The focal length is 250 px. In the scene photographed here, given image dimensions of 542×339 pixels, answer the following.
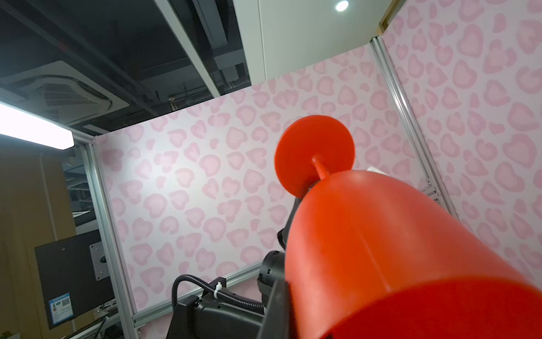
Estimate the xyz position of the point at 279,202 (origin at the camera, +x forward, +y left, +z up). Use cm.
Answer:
(84.3, -3.3, -10.1)

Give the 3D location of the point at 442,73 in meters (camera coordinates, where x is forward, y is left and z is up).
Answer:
(0.654, -0.492, 0.258)

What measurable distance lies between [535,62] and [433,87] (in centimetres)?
26.8

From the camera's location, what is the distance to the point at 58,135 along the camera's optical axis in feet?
2.27

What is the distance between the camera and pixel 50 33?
2.01m

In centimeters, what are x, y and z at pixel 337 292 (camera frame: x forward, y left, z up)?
(6.4, -1.7, -2.9)

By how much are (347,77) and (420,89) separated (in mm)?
250

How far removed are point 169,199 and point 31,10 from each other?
2067 millimetres

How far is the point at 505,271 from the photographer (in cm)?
5.7

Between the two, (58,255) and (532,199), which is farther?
(58,255)

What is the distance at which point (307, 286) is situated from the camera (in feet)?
0.25

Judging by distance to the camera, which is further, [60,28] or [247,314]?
[60,28]

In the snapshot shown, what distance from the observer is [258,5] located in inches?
81.22

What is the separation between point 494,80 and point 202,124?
0.83m

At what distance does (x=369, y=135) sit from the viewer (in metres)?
0.85

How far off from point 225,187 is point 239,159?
0.10 metres

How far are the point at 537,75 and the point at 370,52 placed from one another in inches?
20.60

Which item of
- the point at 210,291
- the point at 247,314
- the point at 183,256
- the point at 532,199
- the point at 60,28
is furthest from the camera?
the point at 60,28

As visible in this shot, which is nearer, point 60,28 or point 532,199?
point 532,199

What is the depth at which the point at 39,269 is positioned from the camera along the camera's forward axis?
82.8 cm

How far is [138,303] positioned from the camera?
82.3cm

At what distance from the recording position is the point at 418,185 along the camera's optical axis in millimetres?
825

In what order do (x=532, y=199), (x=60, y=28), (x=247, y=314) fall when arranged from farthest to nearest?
(x=60, y=28) → (x=532, y=199) → (x=247, y=314)
